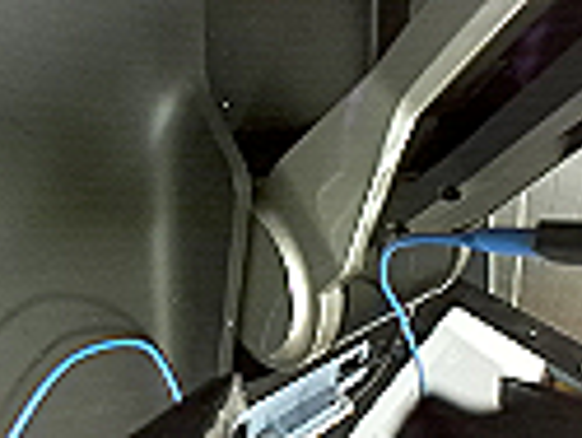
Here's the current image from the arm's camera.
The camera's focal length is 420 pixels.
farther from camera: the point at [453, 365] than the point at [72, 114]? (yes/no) Yes.
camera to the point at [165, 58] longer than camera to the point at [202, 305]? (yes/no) No.
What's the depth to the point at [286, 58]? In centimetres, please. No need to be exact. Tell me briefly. About 32 centimeters.
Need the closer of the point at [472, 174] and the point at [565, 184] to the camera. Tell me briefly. That would be the point at [472, 174].
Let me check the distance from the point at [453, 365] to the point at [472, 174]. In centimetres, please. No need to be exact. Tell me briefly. About 84 centimeters.
